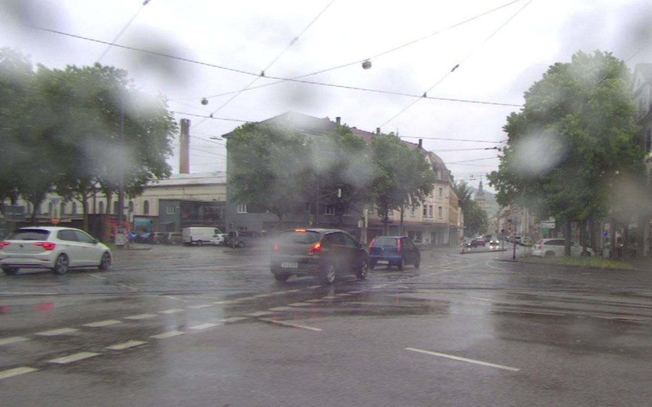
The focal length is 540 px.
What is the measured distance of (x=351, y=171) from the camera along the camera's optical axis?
6359cm

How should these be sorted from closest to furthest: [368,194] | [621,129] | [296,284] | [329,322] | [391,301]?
[329,322] < [296,284] < [391,301] < [621,129] < [368,194]

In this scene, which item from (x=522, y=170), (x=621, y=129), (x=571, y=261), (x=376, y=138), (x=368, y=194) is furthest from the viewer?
(x=376, y=138)

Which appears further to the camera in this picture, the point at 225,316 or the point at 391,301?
the point at 391,301

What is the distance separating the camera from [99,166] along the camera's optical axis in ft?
218

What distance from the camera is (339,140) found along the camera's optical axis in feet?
212

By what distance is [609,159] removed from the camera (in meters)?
33.4

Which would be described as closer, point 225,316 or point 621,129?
point 225,316

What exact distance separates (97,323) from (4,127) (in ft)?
199

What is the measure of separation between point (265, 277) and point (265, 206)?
4580cm

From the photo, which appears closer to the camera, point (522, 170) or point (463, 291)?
point (463, 291)

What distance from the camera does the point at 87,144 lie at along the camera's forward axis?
193 ft

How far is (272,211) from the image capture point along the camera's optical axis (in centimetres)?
6941

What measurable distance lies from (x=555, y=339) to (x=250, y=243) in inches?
2080

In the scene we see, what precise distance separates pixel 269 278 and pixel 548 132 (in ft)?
82.1

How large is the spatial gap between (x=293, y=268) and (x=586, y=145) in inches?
973

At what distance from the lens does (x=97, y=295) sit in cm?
1154

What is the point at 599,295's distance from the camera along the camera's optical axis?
1283cm

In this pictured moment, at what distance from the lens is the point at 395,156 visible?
69560 mm

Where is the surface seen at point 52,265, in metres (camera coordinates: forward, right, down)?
(16.86, -8.13, 1.81)

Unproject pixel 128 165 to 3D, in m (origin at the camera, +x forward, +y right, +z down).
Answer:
(67.77, -23.56, -4.25)

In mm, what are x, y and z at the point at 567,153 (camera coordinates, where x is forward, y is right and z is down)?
(34986, 16172, -3274)

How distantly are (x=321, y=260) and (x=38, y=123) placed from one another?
2045 inches
